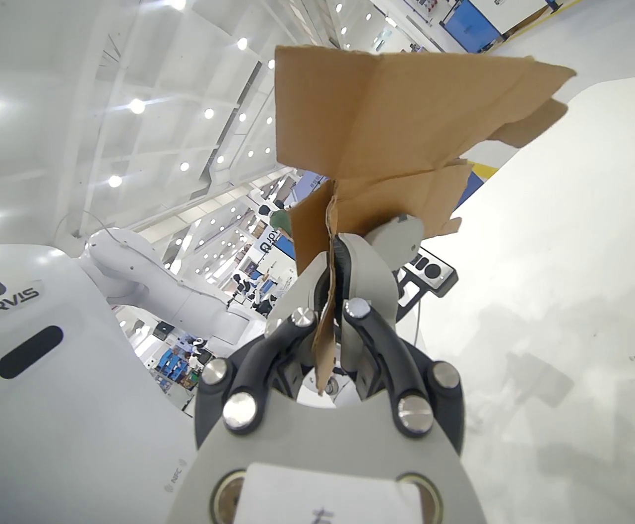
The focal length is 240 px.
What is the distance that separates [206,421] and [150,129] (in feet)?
18.13

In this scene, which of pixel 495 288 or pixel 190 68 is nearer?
pixel 495 288

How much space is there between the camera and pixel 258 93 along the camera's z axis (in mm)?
5498

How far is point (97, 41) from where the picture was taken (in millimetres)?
2538

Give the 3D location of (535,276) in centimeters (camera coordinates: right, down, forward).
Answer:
(29.6, 3.2, 33.9)

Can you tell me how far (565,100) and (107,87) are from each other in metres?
5.16

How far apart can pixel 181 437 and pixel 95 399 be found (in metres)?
0.12

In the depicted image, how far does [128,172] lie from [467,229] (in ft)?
18.40

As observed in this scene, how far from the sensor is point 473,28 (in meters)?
3.89

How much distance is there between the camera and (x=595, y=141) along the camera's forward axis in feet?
1.27

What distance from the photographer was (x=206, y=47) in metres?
3.84

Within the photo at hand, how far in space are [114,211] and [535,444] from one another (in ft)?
20.44

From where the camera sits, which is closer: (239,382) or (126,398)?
(239,382)

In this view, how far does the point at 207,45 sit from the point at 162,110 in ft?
4.41

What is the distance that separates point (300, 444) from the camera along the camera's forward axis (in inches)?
2.03

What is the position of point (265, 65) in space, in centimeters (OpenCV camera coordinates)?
(-139.9, -421.0, 517.1)

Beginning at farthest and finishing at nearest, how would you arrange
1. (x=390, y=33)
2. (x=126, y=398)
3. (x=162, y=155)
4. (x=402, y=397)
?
(x=390, y=33)
(x=162, y=155)
(x=126, y=398)
(x=402, y=397)

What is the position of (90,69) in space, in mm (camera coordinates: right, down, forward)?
(-3046, -2348, 2677)

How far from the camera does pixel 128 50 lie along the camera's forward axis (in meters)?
2.94

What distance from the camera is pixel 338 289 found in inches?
4.41

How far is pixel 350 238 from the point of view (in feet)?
0.38

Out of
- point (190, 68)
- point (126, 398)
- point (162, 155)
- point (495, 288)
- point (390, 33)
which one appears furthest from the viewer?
point (390, 33)

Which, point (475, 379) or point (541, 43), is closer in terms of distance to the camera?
point (475, 379)
